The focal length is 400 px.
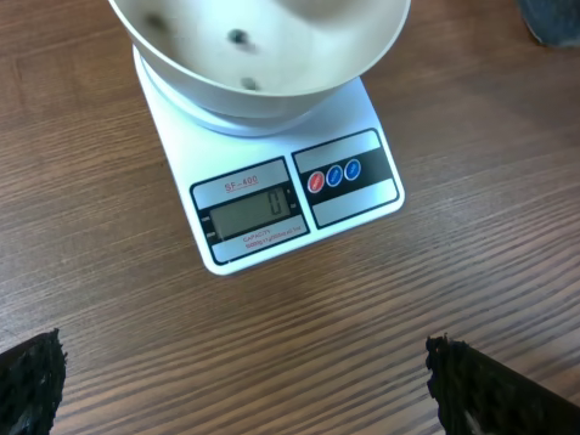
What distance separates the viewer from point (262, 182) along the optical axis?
10.34 inches

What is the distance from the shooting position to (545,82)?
1.203 ft

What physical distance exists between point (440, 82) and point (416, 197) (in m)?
0.105

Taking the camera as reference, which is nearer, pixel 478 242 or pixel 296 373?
pixel 296 373

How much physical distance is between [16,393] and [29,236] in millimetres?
204

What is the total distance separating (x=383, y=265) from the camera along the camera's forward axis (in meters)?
0.295

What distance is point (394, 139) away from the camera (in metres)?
0.319

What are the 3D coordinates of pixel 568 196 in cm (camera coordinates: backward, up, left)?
(-34.8, 1.8, -23.1)

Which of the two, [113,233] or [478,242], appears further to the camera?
[478,242]

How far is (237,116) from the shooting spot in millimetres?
223

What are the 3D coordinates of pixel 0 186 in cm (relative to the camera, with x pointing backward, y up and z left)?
(-24.1, 2.0, 18.9)

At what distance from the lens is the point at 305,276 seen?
27.9 centimetres

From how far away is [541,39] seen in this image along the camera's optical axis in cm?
36.7

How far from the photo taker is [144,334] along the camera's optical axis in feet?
0.807

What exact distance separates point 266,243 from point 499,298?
0.614 feet

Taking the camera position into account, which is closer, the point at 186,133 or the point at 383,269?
the point at 186,133

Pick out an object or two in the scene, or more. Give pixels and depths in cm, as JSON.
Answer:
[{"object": "bowl", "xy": [328, 60], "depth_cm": 26.7}]

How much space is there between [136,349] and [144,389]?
25mm
